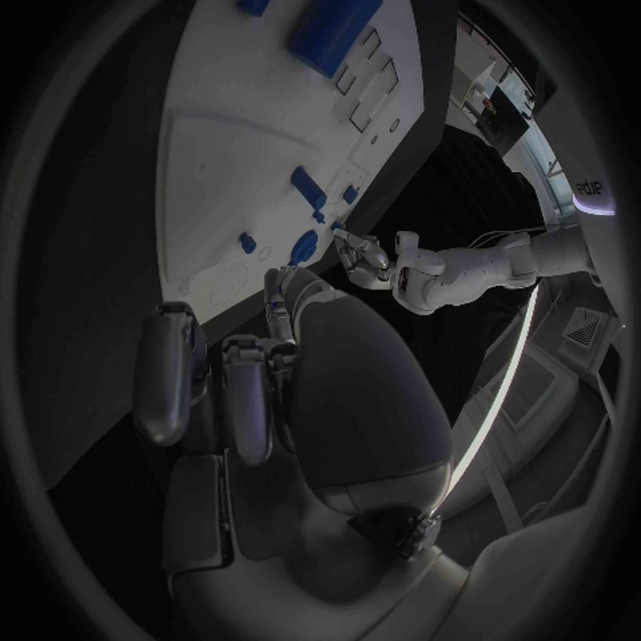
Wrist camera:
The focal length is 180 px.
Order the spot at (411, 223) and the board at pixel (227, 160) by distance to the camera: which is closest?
It's the board at pixel (227, 160).

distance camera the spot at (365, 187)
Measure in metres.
That's 0.330 m.

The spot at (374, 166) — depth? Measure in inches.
It's roughly 10.9 in from the lens.

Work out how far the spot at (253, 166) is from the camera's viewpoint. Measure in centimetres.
Close to 11.2 cm.

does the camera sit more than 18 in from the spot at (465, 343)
Yes

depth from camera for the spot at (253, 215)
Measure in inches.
Estimated at 6.0 in.

